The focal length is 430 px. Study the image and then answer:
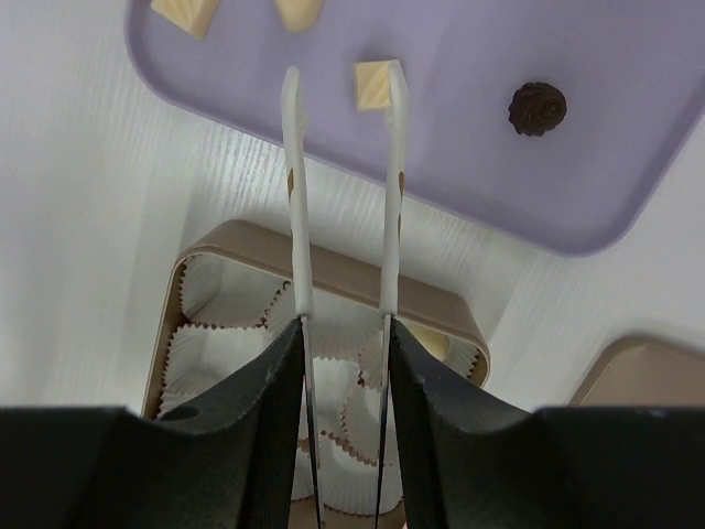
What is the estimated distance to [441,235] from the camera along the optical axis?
0.273m

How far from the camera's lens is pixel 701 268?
27.2 cm

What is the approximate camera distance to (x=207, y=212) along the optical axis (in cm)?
27.4

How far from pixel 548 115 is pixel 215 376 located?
0.271 meters

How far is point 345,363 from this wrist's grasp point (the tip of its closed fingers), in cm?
16.3

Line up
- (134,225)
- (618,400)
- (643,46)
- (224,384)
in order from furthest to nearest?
(618,400), (134,225), (643,46), (224,384)

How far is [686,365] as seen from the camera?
0.294 m

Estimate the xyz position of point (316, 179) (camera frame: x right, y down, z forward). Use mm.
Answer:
(-21, -53, 264)

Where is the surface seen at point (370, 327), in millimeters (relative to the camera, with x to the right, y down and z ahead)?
(13, 39, 269)

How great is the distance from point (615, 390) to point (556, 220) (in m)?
0.135

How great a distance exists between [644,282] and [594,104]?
0.397ft

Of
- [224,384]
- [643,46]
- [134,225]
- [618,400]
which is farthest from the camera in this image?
[618,400]

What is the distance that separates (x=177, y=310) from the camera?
0.262 metres

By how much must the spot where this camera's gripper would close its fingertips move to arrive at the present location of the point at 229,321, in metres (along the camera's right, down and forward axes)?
(-0.073, 0.013, 0.117)

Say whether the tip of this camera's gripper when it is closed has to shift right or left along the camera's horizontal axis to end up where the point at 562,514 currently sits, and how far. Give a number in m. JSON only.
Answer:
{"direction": "right", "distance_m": 0.019}

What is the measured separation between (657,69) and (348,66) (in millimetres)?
169

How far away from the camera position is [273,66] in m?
0.241

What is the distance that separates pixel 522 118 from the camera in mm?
236

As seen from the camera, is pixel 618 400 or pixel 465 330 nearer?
pixel 465 330

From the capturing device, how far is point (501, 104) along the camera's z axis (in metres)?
0.243

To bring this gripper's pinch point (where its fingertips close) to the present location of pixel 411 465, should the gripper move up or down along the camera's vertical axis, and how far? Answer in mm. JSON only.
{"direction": "down", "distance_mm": 21}

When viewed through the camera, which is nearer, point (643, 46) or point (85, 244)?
point (643, 46)

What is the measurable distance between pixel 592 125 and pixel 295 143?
0.613 ft

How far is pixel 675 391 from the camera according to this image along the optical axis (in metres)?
0.302

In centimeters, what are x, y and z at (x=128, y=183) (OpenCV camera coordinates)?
(-14.0, -5.2, 26.9)

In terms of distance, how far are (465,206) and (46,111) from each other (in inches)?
10.21
